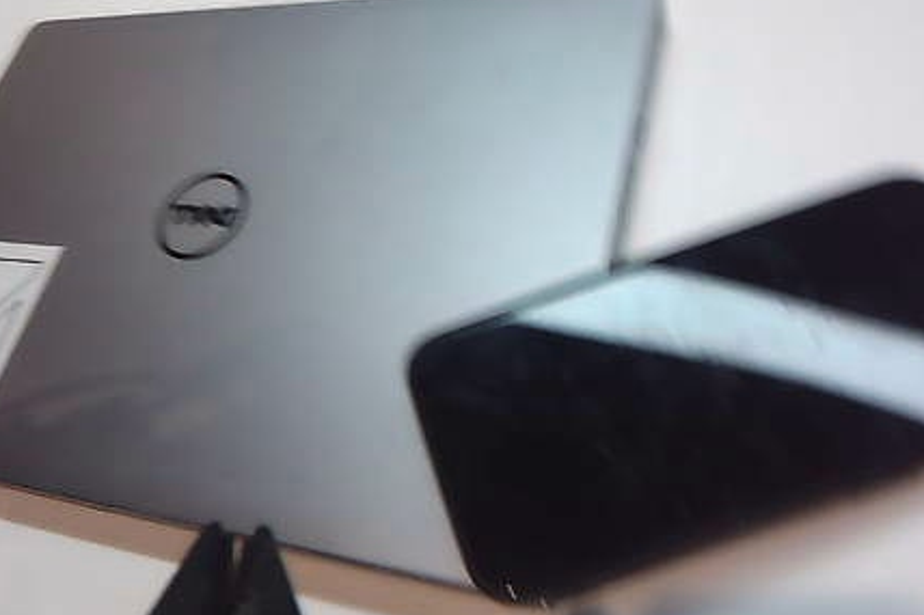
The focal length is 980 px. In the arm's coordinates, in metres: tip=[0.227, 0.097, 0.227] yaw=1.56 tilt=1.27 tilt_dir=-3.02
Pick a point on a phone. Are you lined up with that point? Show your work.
Phone: pixel (663, 404)
Going straight down, the gripper lands: below the image
Offset right in the image ≈ 0.034 m
Offset up in the image ≈ 0.095 m
Image right, in the arm's axes = (cos(yaw), sin(yaw)) = (cos(1.56), sin(1.56)) = (0.011, 1.000)
Image up, in the arm's axes = (-sin(yaw), cos(yaw)) = (-1.000, 0.011)
Move = offset right * image right + offset up * image up = 0.034 * (0.011, 1.000) + 0.095 * (-1.000, 0.011) = (-0.095, 0.035) m
Goal = tip + move = (0.227, 0.097) + (-0.095, 0.035) = (0.132, 0.132) m
Length of the move = sqrt((-0.095)^2 + 0.035^2) = 0.101 m
Lined up (within 0.02 m)? 0.101 >= 0.02, so no
